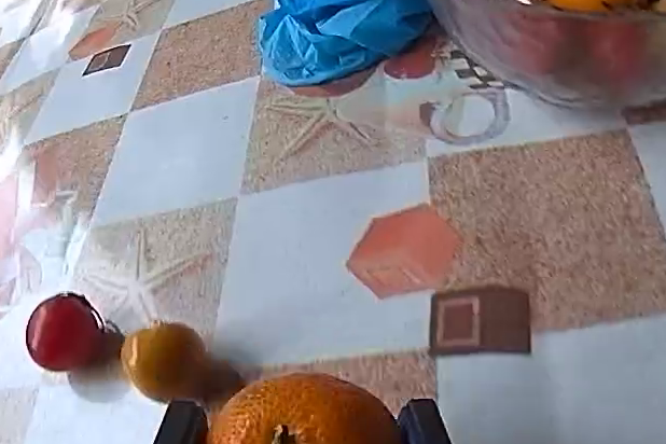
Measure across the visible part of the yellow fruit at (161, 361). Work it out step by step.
Physical size ≈ 2.1 cm
Edge pixels: (124, 368), (205, 355)
Size in pixels = √((205 − 124)² + (368 − 355)²) = 82 px
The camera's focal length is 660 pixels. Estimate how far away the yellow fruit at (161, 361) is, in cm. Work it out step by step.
Distance from the camera = focal length × physical size / size in pixels = 660 × 2.1 / 82 = 16.9 cm
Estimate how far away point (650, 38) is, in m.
0.141
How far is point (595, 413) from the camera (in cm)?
13.5
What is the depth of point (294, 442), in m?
0.101
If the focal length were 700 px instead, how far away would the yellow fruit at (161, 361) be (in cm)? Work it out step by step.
Distance from the camera = focal length × physical size / size in pixels = 700 × 2.1 / 82 = 17.9 cm
